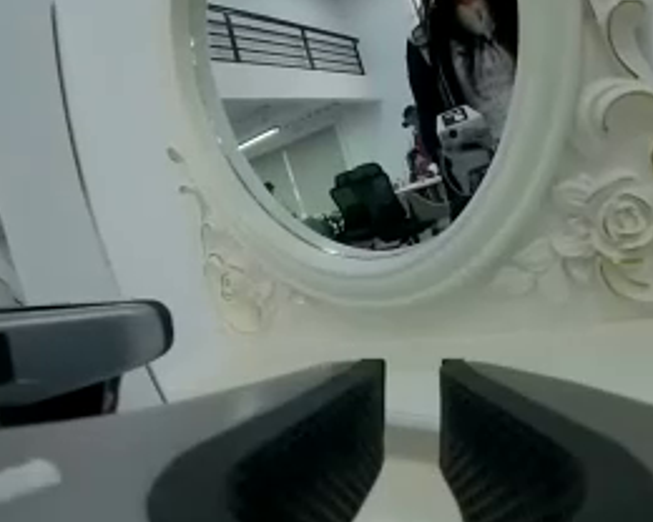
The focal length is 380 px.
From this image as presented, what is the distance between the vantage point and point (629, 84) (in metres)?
0.196

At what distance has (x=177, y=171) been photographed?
1.857 feet

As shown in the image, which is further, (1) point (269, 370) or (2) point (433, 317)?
(1) point (269, 370)

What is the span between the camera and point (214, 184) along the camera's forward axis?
525mm

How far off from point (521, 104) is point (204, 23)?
46.2 cm

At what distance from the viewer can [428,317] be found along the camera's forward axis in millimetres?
396

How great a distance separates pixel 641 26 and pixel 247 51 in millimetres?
459

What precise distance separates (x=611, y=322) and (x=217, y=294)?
52.2cm

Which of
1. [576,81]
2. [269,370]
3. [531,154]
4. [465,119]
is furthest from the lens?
[269,370]

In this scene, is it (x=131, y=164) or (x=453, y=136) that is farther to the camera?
(x=131, y=164)

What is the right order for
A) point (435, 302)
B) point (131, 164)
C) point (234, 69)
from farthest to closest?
1. point (131, 164)
2. point (234, 69)
3. point (435, 302)

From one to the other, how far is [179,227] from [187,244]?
3.5 cm

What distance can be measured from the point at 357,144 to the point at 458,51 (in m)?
0.154

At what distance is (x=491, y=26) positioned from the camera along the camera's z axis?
0.262 meters

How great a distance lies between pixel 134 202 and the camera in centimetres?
81.4

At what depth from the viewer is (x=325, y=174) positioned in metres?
0.451

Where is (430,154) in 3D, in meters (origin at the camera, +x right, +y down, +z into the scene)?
(0.101, -0.104, 0.353)

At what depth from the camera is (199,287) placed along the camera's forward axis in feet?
2.311

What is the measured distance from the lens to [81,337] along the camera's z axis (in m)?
0.143

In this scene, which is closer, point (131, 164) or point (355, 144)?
point (355, 144)

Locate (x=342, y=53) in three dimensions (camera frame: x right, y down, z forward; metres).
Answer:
(0.011, -0.226, 0.379)

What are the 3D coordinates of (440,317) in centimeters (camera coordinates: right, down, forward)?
(11.6, 6.2, 38.7)

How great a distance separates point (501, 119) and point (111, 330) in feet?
1.014
